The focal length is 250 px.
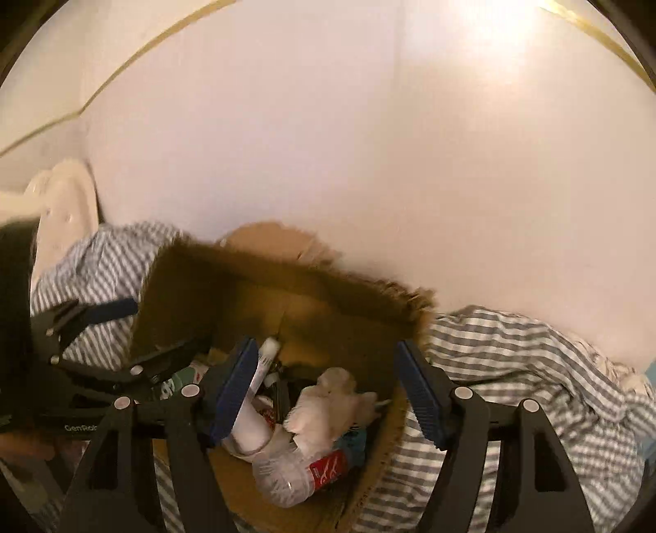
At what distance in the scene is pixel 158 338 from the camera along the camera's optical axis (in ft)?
0.693

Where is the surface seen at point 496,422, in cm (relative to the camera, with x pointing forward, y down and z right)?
(6.1, 5.1, 5.8)

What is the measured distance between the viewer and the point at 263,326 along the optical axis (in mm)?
282

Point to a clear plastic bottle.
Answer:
(299, 476)

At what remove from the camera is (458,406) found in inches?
2.63

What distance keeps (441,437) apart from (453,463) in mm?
17

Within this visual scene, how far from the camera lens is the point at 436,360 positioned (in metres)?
0.255

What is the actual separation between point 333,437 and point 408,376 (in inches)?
5.27

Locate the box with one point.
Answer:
(287, 279)

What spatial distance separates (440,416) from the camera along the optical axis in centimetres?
6.6

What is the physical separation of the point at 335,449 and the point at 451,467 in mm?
175

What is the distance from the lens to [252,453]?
0.592ft

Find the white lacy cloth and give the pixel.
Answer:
(328, 406)

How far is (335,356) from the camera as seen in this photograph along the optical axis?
0.854 ft

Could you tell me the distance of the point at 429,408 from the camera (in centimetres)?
7.4

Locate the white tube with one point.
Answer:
(267, 357)

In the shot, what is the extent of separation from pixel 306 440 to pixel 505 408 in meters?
0.165

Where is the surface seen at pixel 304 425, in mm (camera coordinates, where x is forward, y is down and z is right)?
(180, 124, -19)

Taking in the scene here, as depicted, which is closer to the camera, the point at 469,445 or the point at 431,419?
the point at 469,445
